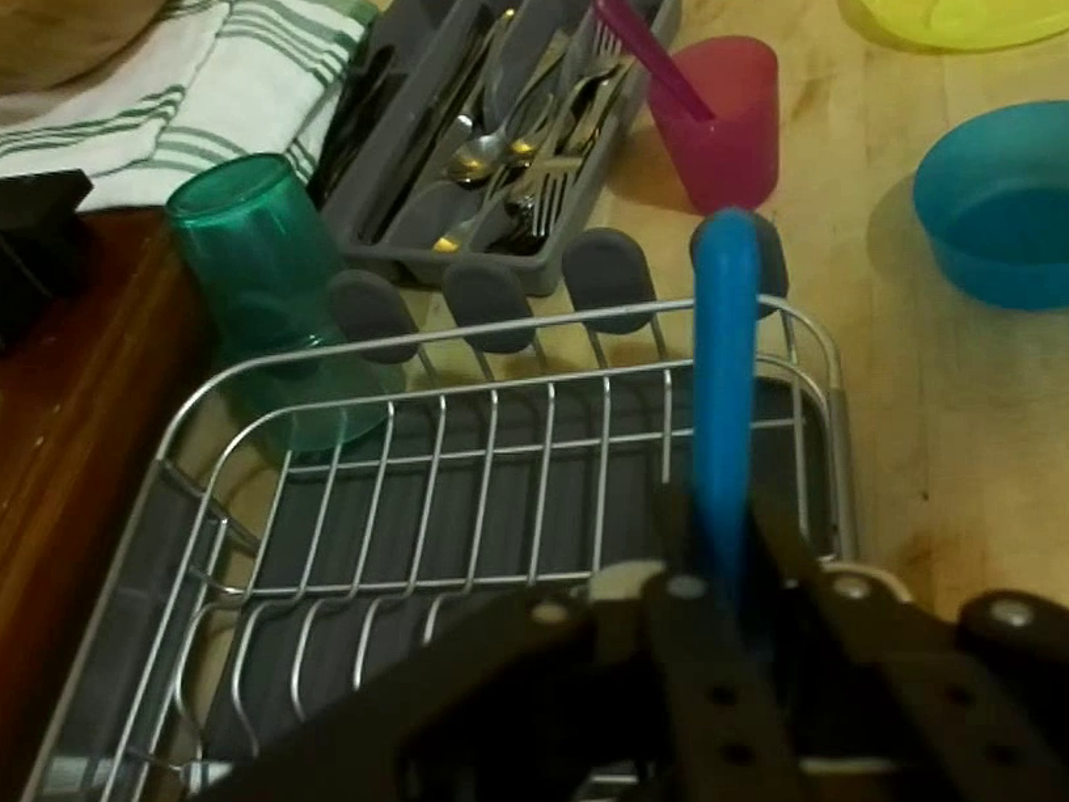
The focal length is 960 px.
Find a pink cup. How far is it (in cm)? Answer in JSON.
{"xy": [719, 148], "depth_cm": 55.7}
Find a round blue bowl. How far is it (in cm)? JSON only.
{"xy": [1046, 184], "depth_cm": 53.1}
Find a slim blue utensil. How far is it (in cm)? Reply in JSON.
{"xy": [726, 256], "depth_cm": 14.2}
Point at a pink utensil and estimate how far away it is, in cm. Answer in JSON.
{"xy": [615, 11], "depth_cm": 55.1}
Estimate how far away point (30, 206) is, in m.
0.472
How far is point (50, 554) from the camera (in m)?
0.425
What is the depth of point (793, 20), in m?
0.694
